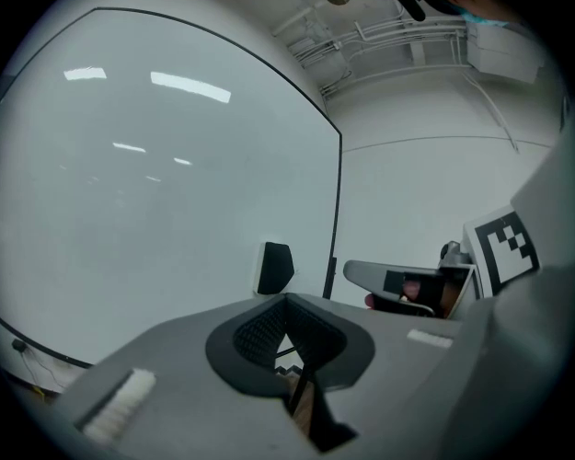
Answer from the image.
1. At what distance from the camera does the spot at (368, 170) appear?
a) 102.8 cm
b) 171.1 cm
a) 102.8 cm
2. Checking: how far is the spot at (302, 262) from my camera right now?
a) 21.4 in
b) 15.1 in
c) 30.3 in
b) 15.1 in
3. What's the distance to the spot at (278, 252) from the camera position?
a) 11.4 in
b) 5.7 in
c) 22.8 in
a) 11.4 in
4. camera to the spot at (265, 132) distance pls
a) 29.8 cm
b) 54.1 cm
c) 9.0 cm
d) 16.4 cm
a) 29.8 cm
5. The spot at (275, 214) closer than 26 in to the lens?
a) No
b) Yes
b) Yes
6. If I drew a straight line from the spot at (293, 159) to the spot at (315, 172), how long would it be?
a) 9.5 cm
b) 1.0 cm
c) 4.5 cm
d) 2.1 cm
a) 9.5 cm
